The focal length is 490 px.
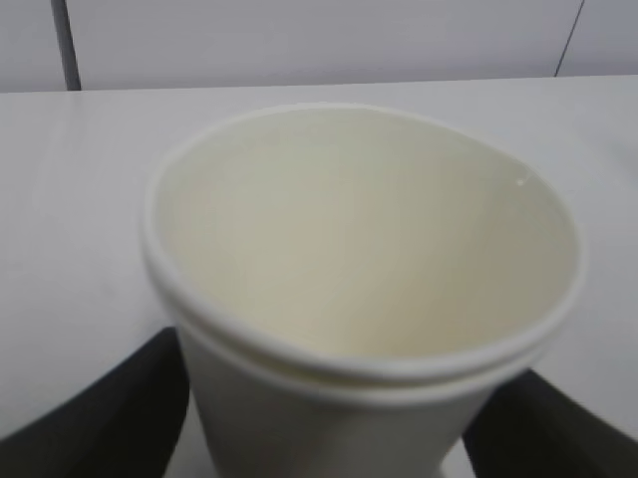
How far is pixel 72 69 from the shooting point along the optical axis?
1.038 ft

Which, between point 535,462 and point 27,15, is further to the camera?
point 27,15

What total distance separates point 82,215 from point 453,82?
0.301m

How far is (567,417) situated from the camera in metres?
0.082

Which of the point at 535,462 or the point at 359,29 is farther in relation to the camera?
the point at 359,29

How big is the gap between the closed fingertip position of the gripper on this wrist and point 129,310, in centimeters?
8.3

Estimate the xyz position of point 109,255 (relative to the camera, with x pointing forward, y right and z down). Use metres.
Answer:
(0.190, -0.081, 0.013)

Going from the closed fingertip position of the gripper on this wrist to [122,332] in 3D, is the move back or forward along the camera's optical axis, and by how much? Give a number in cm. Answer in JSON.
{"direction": "forward", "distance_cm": 4.0}

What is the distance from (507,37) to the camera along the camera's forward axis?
16.27 inches

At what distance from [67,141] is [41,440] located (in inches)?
8.69

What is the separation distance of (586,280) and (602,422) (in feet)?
0.453

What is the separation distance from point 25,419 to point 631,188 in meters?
0.301

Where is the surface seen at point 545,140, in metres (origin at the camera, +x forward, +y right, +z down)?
(0.320, 0.147, -0.053)

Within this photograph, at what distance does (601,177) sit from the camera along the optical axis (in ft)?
0.931

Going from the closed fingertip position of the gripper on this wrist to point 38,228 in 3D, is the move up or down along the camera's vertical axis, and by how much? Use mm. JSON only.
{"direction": "up", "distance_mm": 29}

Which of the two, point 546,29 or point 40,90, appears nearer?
point 40,90

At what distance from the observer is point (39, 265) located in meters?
0.182

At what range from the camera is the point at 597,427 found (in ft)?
0.262

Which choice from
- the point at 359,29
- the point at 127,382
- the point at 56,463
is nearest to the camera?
the point at 56,463

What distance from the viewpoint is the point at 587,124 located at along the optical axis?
0.349 metres

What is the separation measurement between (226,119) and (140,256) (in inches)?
5.25

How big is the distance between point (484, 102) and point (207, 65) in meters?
0.203

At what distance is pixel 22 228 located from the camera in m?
0.198

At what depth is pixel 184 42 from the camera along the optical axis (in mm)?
328

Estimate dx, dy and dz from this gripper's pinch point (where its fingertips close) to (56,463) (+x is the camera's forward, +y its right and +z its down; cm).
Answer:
(-5.4, -3.7, 0.1)

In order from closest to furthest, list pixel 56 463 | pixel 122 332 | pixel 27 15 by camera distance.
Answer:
pixel 56 463, pixel 122 332, pixel 27 15

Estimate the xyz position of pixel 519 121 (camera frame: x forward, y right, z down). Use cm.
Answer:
(34.2, 13.9, -7.0)
